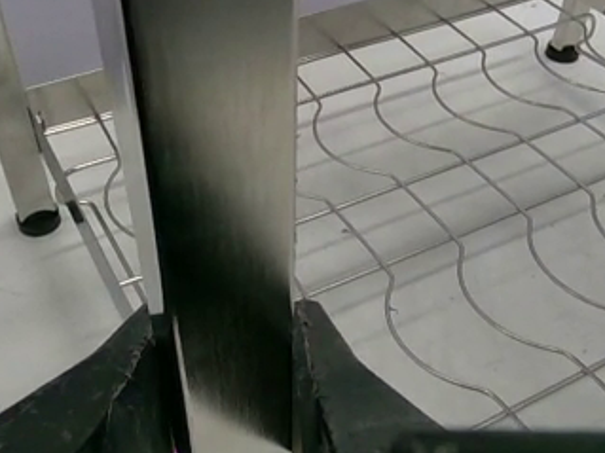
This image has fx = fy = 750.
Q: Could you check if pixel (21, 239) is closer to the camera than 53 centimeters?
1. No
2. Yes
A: 2
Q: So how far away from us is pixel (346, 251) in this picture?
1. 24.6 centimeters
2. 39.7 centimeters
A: 2
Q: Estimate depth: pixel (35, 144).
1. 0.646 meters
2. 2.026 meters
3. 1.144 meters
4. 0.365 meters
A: 4
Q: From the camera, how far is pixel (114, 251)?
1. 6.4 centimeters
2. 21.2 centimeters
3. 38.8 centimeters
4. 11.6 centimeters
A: 3
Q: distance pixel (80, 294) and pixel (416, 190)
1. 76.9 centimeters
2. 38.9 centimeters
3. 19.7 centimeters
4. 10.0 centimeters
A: 3
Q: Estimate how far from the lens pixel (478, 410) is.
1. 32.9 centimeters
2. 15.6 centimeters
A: 1
